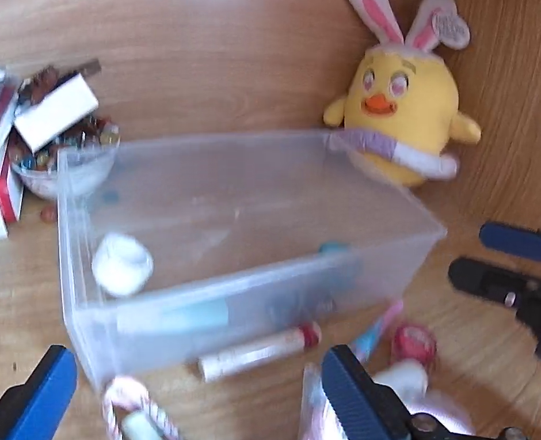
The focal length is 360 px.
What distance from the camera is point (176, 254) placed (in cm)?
27.6

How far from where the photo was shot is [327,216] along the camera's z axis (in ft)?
1.179

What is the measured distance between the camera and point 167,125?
38.9cm

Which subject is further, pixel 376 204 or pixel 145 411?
pixel 376 204

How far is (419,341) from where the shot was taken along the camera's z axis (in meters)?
0.225

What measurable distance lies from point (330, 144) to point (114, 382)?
28.7 centimetres

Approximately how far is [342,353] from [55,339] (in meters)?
0.189

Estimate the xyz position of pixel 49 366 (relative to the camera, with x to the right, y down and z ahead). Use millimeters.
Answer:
(-62, 41, 80)

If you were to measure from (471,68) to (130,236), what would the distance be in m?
0.454

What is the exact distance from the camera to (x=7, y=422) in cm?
5.4

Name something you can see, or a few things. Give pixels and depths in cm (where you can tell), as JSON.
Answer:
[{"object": "white roll", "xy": [122, 264], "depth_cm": 21.4}, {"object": "clear bin", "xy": [246, 241]}]

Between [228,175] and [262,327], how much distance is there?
158 mm

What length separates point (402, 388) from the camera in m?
0.185

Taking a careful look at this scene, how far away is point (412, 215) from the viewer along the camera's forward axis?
273 mm

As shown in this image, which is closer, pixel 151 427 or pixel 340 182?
pixel 151 427

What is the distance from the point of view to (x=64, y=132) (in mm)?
280

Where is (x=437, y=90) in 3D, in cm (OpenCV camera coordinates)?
(19.6, -14.8, 35.6)

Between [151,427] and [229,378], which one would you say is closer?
[151,427]
